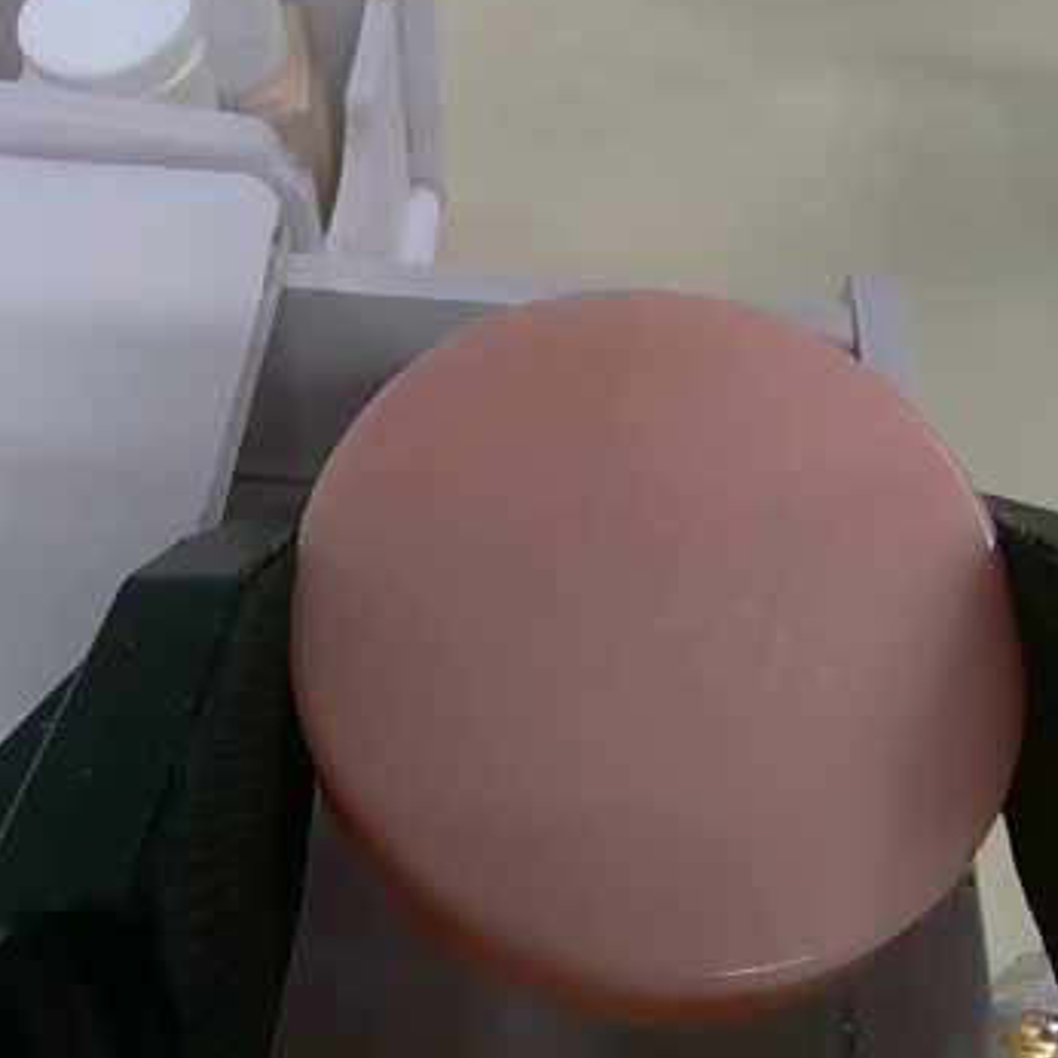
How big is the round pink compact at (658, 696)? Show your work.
True size ≈ 5.6 cm
Edge pixels: (658, 295), (658, 1019)
Size in the image = 1019 - 295 = 724 px
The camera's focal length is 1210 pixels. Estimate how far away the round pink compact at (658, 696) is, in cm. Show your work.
Distance = focal length * true size / size in the image = 1210 * 5.6 / 724 = 9.4 cm
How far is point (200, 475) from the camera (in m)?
0.097
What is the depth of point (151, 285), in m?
0.112
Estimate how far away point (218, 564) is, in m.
0.086
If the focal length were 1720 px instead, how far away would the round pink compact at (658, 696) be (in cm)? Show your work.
Distance = focal length * true size / size in the image = 1720 * 5.6 / 724 = 13.3 cm
